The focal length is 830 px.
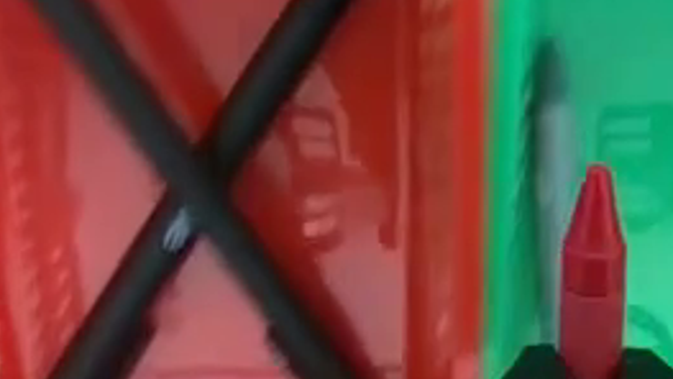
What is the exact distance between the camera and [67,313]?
0.196 metres

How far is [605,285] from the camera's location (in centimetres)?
9.4

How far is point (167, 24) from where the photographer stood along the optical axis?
0.182m

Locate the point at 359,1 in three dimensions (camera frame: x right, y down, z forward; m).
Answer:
(0.006, -0.038, 0.173)

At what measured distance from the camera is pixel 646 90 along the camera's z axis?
173 millimetres

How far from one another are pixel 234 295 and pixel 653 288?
95mm

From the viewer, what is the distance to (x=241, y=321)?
191mm

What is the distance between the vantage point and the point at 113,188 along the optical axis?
0.625 feet

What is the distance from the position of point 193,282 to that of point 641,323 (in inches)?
3.98

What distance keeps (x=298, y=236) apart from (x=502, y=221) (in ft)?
0.213

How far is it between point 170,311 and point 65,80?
53mm

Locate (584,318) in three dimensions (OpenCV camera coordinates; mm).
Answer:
(30, 16, 96)

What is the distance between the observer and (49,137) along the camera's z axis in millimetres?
190

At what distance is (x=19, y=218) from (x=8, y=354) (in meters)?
0.030

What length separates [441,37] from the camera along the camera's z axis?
15.9 centimetres

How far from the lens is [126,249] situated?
0.614ft

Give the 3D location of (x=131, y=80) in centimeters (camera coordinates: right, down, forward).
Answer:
(-3.6, -2.0, 16.6)
